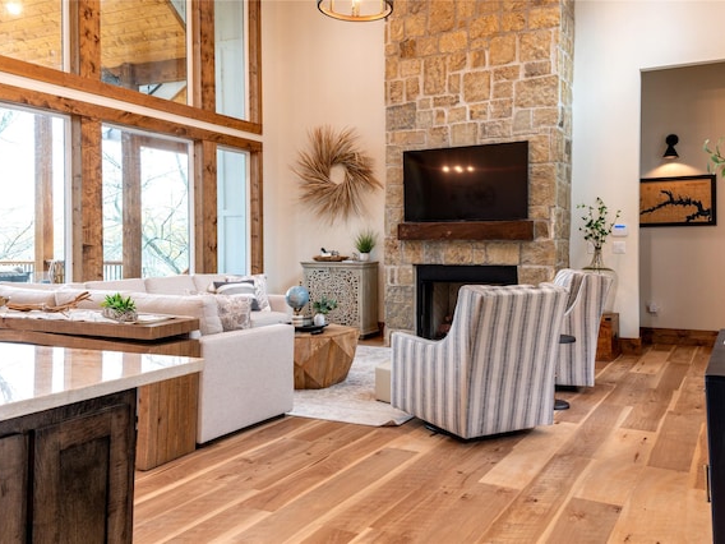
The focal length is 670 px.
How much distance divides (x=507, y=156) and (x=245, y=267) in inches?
134

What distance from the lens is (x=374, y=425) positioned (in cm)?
401

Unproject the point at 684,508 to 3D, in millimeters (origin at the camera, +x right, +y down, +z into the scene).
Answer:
(1316, 967, 2776)

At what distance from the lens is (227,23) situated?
7889mm

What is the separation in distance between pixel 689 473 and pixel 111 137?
18.1 feet

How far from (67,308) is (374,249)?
461cm

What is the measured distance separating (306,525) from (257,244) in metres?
5.84

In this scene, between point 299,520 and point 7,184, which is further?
point 7,184

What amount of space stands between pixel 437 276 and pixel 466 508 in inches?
174

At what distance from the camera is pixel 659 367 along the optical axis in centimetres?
599

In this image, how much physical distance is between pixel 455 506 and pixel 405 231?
4521 millimetres

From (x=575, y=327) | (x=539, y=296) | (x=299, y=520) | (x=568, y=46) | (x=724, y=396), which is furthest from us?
(x=568, y=46)

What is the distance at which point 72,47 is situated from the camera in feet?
19.2

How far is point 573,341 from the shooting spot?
15.2 ft

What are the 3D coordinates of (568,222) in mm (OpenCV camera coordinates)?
(2098, -500, 6897)

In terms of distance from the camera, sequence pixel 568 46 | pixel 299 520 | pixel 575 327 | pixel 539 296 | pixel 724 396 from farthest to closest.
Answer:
pixel 568 46 → pixel 575 327 → pixel 539 296 → pixel 299 520 → pixel 724 396

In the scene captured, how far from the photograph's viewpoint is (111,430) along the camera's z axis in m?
1.43

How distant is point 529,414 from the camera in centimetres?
374

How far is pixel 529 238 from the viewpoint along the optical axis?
6.48 m

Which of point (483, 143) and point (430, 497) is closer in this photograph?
point (430, 497)

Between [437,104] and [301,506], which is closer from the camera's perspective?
[301,506]

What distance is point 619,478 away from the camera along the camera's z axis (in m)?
3.15

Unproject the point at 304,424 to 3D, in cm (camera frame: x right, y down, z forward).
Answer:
(-35, 92, 405)
